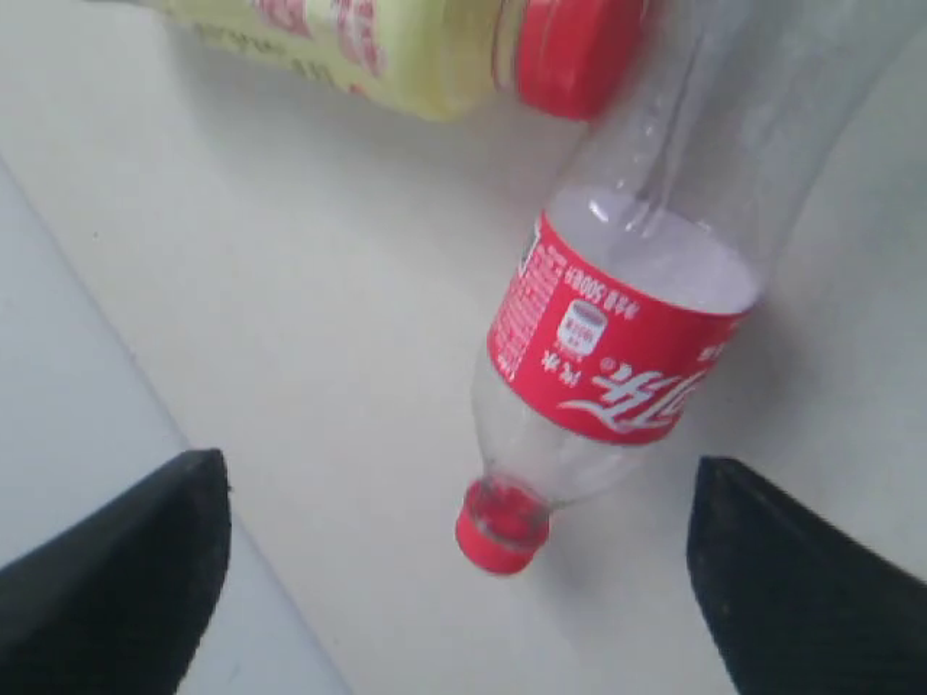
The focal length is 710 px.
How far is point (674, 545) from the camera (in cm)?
26.4
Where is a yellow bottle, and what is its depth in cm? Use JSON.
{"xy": [426, 58], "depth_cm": 17.6}
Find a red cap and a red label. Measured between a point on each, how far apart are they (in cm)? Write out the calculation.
Red cap: at (577, 44), depth ~ 16.5 cm
Red label: at (600, 355), depth ~ 17.9 cm
Difference in the image plane ~ 7.3 cm
Depth difference = 17.9 - 16.5 = 1.4 cm
Straight-line distance = sqrt(difference in the image plane**2 + depth difference**2) = sqrt(7.3**2 + 1.4**2) = 7.4 cm
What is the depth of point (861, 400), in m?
0.216
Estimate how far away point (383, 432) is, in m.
0.312
